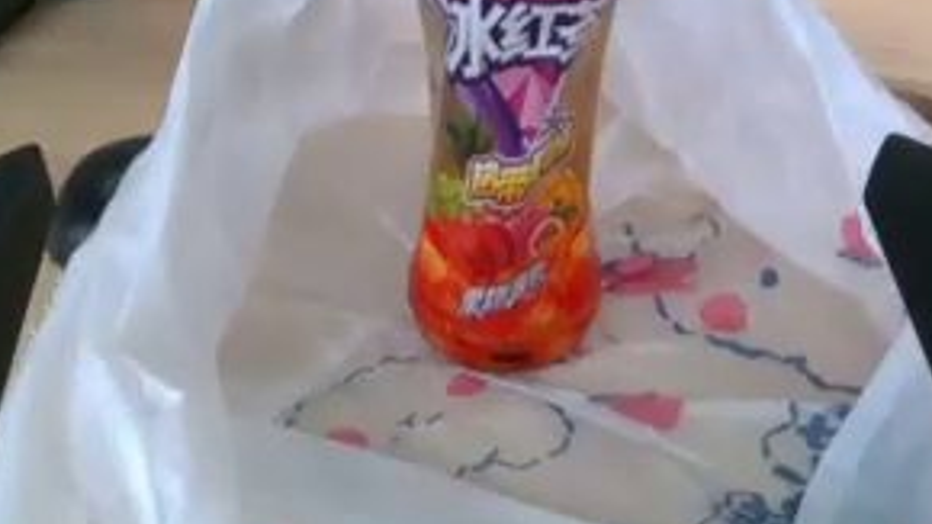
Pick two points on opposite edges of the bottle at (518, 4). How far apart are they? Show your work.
Physical size ≈ 5.2 cm
Opposite edges: (421, 3), (610, 5)
Size in pixels = √((610 - 421)² + (5 - 3)²) = 189 px
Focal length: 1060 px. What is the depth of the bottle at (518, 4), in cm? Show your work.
Depth = focal length · physical size / size in pixels = 1060 · 5.2 / 189 = 29.2 cm
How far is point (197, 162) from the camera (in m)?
0.317
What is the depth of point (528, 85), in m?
0.301
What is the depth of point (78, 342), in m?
0.276
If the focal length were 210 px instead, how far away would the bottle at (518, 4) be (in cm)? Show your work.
Depth = focal length · physical size / size in pixels = 210 · 5.2 / 189 = 5.8 cm
